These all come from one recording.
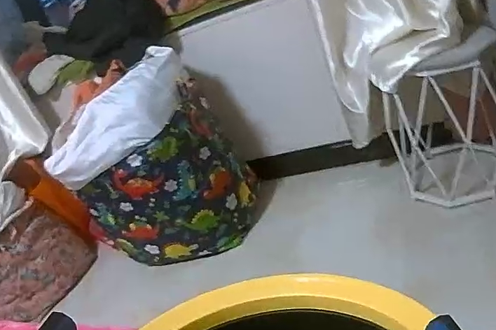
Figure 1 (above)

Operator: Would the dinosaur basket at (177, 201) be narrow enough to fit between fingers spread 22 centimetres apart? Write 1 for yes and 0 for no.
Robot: 0
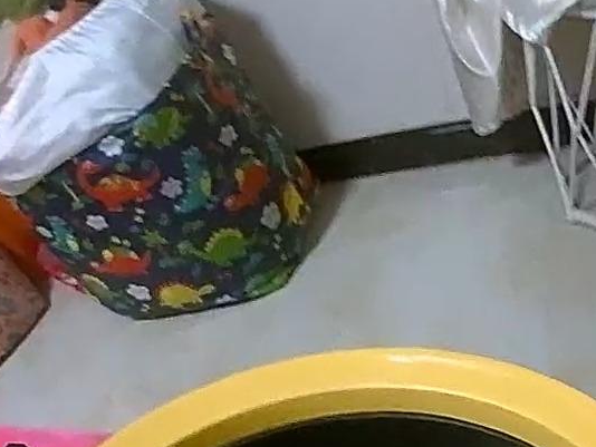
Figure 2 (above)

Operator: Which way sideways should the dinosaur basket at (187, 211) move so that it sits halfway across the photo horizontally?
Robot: right
